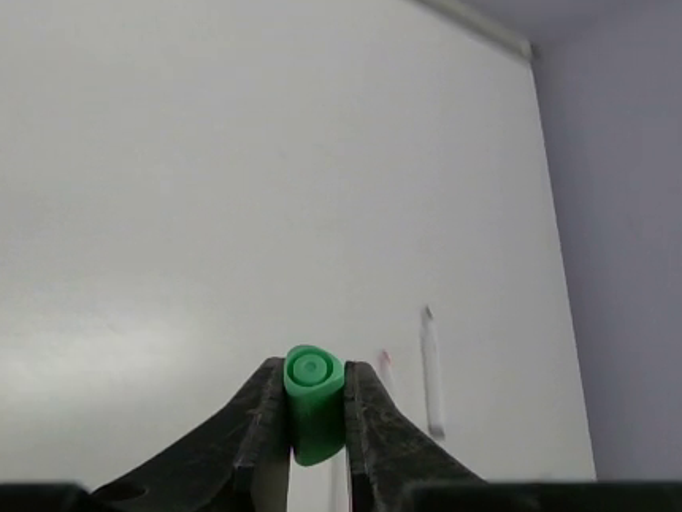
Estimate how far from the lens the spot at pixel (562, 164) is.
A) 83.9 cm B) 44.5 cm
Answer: A
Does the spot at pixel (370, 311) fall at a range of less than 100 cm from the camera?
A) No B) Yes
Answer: B
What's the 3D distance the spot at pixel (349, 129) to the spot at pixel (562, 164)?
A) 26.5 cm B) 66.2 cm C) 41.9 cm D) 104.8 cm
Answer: C
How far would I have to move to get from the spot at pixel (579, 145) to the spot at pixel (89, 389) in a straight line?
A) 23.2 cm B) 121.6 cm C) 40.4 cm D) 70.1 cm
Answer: D
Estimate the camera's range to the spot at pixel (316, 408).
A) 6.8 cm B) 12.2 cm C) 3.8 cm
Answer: B
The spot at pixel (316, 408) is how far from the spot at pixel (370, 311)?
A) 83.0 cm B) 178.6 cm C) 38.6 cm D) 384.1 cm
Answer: C
